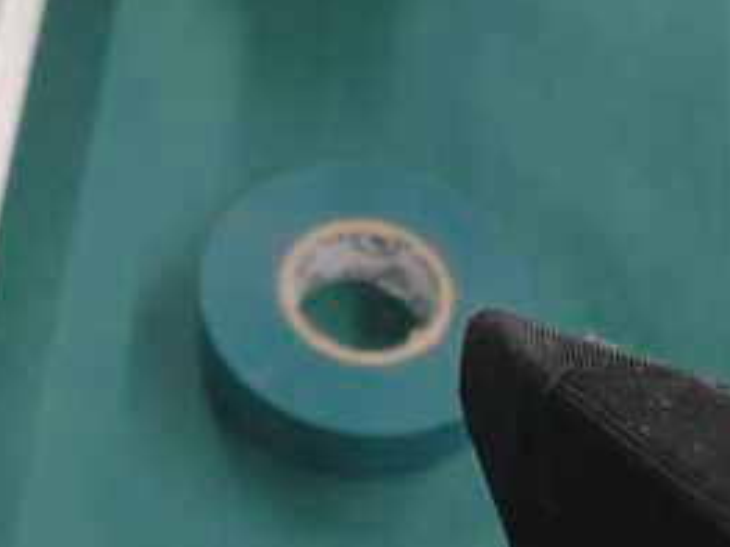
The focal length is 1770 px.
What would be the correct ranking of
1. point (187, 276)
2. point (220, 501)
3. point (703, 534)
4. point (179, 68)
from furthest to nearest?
point (179, 68), point (187, 276), point (220, 501), point (703, 534)

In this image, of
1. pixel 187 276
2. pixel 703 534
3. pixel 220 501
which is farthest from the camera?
pixel 187 276

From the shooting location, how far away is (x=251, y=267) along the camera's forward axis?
381 mm

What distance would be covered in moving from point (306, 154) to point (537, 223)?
0.056 metres

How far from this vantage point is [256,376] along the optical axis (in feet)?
1.197

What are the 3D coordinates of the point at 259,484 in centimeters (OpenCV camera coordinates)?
(-2.2, 4.4, 37.1)

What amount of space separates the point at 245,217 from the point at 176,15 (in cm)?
8.0

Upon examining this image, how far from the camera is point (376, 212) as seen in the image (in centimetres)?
39.5

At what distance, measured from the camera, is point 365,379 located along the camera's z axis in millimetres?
368

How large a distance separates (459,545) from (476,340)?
0.690 ft

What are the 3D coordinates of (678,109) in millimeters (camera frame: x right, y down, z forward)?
(77, -40, 449)

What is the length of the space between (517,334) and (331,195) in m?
0.243

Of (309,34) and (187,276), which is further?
(309,34)

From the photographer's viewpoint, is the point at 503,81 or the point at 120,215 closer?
the point at 120,215

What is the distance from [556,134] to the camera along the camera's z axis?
0.438 meters

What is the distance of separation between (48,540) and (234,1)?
0.160 meters

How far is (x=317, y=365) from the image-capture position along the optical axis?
0.368 m

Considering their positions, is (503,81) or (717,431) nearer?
(717,431)

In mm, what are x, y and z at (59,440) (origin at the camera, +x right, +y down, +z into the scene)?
(-64, 35, 370)

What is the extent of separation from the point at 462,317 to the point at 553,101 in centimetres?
8.6

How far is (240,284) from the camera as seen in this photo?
378mm

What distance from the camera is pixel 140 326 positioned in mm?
389

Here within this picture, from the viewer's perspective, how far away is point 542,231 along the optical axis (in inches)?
16.55
